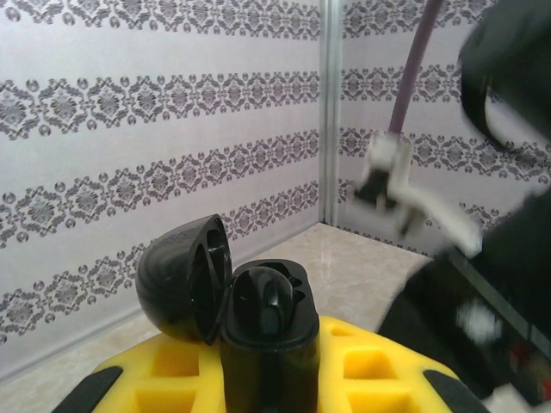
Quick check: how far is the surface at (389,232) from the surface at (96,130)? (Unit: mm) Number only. 664
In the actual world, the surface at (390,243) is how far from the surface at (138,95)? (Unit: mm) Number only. 647
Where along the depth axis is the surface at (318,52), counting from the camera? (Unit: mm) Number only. 788
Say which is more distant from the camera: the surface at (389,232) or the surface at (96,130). surface at (389,232)
